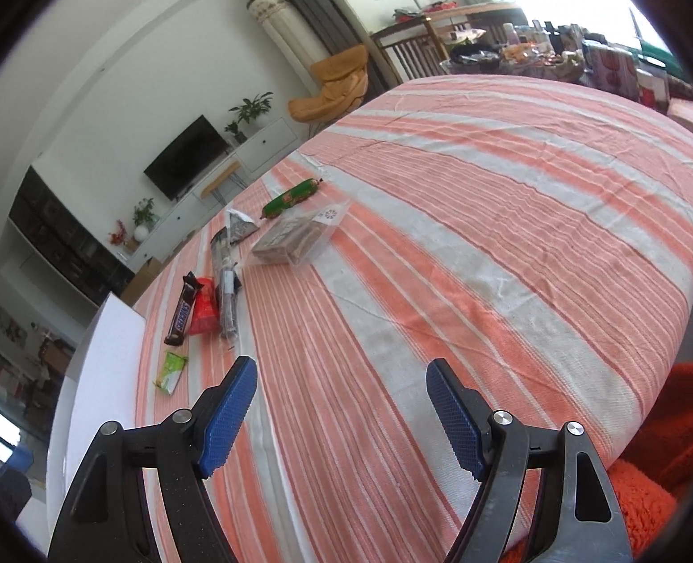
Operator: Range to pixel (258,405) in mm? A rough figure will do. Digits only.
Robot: 194
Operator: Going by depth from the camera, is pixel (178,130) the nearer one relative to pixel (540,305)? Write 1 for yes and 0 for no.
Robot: 0
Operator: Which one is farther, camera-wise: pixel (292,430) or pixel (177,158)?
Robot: pixel (177,158)
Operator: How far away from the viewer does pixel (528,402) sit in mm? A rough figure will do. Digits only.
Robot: 107
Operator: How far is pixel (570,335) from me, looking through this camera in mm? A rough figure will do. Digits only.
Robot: 113
